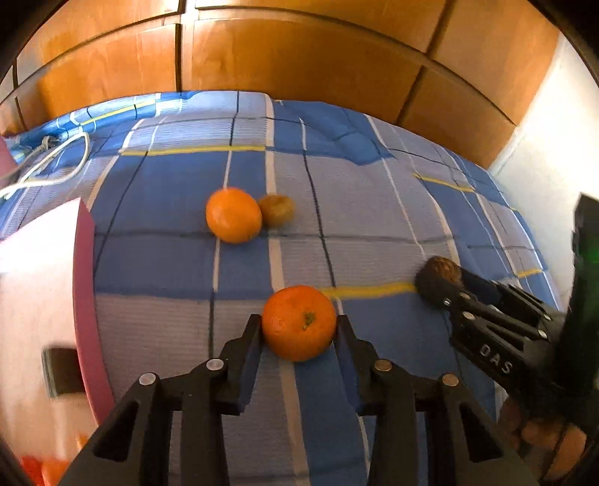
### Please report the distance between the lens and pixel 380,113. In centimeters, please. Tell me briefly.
The camera is 33.7 centimetres from pixel 380,113.

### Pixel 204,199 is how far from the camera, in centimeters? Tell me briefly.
It's roughly 17.0 centimetres from the lens.

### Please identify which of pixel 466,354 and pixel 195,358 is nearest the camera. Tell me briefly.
Pixel 466,354 sits closer.

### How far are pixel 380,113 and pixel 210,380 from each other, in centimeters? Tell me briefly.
approx 44.8 centimetres

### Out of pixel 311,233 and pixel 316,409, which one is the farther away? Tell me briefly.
That's pixel 311,233.

